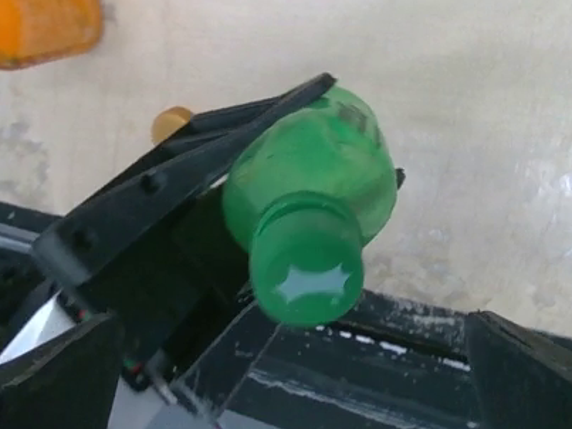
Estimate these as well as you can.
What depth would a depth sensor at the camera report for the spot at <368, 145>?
About 21.3cm.

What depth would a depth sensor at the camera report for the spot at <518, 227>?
About 37.3cm.

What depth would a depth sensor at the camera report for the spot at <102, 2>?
About 44.1cm.

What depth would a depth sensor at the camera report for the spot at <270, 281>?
About 15.9cm.

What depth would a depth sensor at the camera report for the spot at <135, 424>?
About 23.8cm.

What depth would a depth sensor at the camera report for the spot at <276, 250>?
About 15.9cm.

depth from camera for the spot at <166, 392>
24.4cm, roughly.

